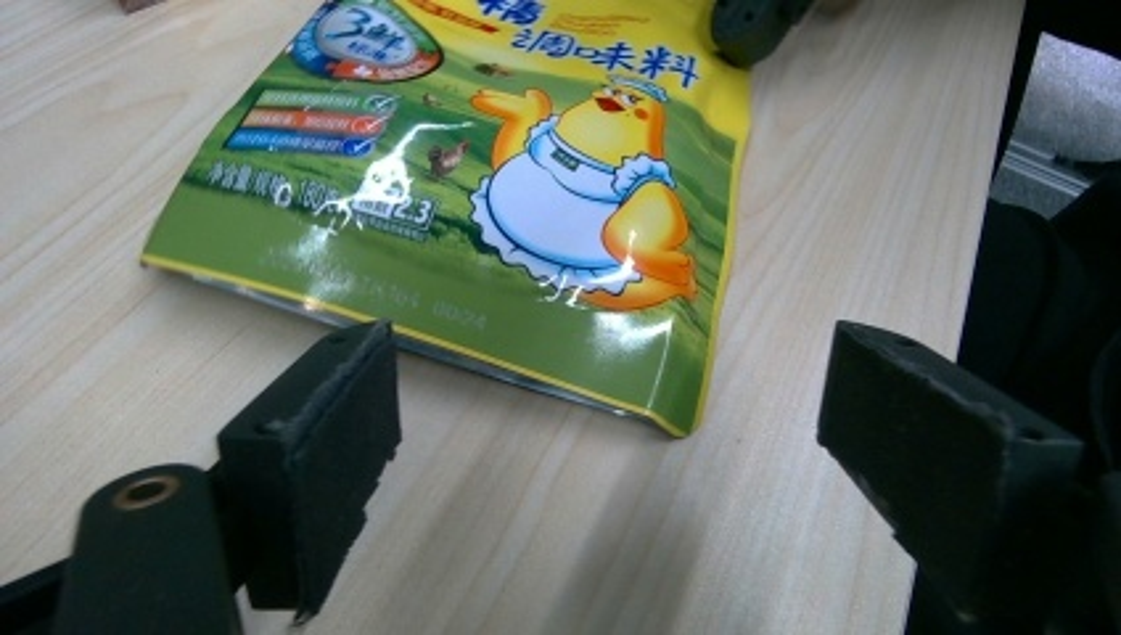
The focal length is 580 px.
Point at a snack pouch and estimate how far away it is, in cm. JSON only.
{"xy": [461, 178], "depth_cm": 14.3}
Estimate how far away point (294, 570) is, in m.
0.064
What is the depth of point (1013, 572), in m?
0.064
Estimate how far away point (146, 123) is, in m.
0.170
